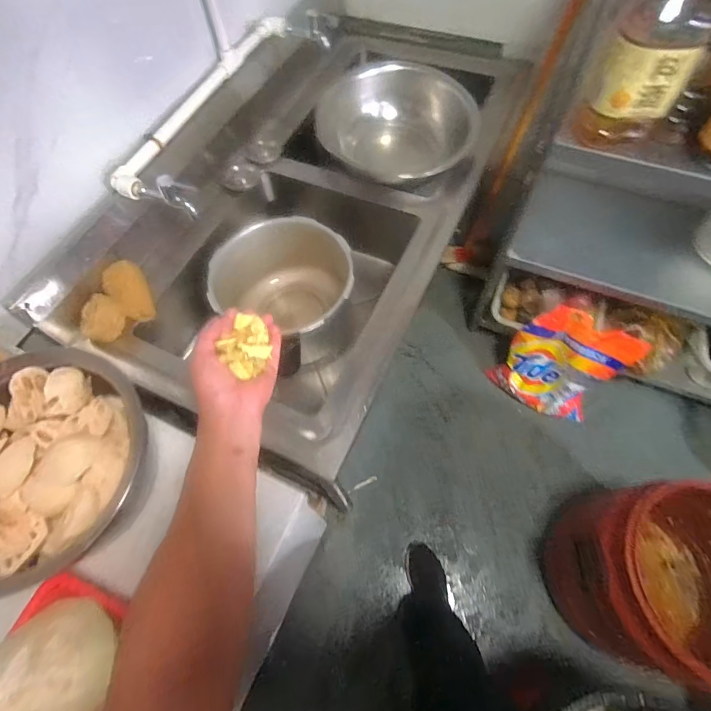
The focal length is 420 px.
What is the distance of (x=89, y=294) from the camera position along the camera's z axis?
2.454 ft

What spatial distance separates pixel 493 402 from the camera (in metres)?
1.616

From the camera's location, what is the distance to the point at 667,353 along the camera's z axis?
1.470 meters

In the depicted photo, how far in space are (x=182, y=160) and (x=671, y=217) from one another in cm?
135.8

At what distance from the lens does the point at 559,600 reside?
1295mm

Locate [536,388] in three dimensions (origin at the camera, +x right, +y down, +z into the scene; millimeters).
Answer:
(636, 114, 1481)

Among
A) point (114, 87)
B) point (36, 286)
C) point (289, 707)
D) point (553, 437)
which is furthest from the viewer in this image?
point (553, 437)

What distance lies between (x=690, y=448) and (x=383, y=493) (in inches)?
45.73

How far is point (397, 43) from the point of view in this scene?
121.8 centimetres

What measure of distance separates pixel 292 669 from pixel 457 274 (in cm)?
150.6

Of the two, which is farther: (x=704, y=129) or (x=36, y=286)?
(x=704, y=129)

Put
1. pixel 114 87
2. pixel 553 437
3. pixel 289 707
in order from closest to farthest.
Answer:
pixel 114 87, pixel 289 707, pixel 553 437

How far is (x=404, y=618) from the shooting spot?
1262mm

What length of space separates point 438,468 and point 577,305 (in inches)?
28.65

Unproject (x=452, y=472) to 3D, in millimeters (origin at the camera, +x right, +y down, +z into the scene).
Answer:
(337, 405, 1466)

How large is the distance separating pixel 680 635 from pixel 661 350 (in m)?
0.861

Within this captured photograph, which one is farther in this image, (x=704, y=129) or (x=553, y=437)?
(x=553, y=437)

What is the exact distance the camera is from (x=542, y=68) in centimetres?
111.9

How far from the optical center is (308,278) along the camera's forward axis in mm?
1013

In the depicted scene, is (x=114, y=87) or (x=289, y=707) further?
(x=289, y=707)

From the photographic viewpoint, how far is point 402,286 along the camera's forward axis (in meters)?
0.806

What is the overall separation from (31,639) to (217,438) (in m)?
0.322

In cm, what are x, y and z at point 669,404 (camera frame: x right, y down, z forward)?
(115.6, 17.8, 155.8)
